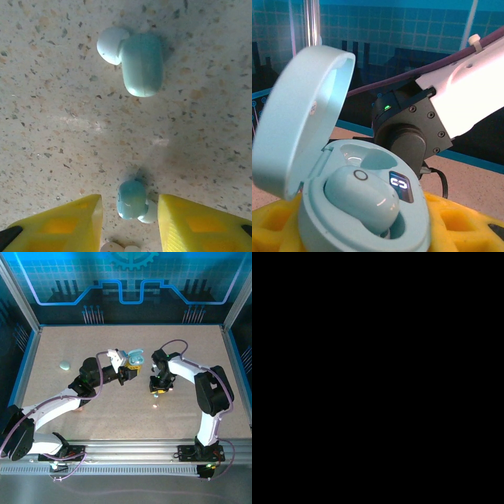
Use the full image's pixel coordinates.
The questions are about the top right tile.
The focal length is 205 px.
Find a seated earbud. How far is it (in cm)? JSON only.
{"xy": [361, 197], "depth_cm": 5.1}
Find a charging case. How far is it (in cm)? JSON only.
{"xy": [335, 223], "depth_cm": 4.6}
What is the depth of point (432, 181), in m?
0.53
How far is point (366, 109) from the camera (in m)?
0.77
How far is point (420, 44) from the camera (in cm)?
59.8
